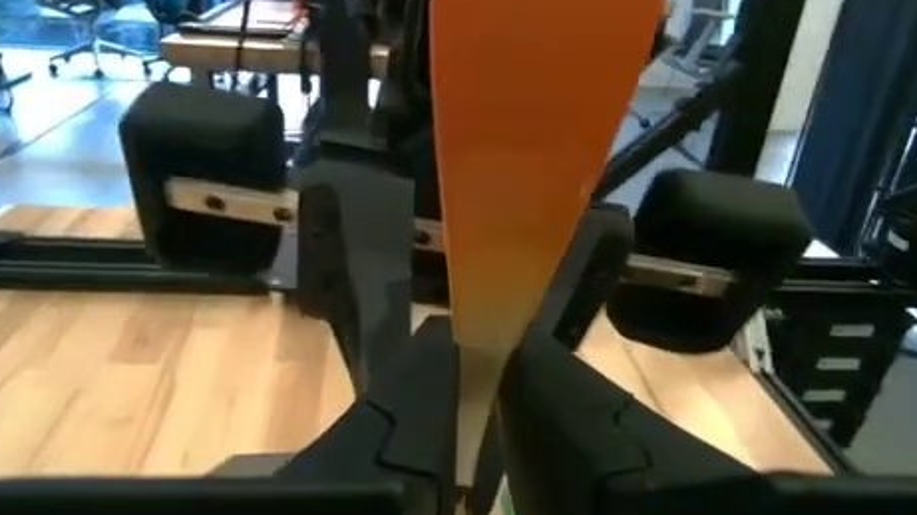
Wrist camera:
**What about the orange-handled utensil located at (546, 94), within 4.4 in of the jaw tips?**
yep

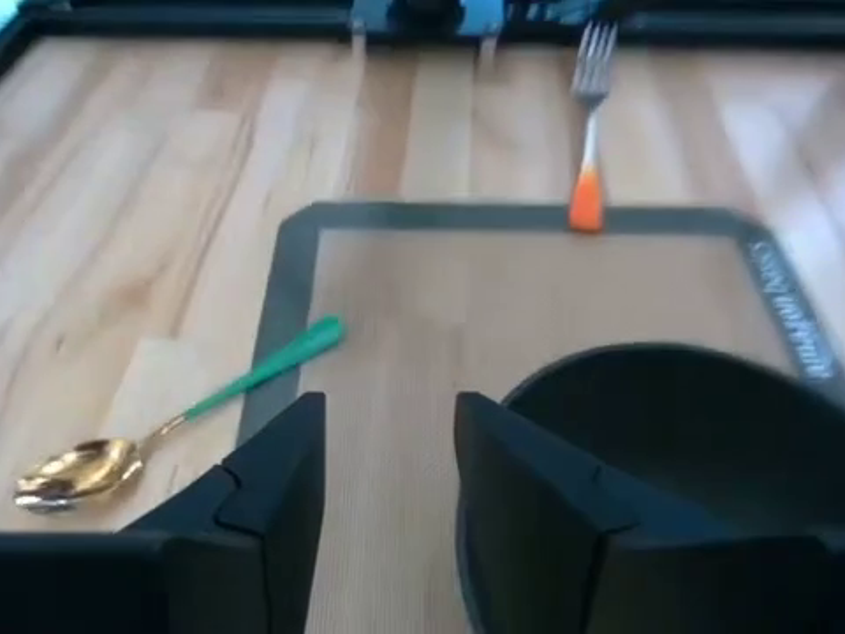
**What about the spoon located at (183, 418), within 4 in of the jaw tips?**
nope

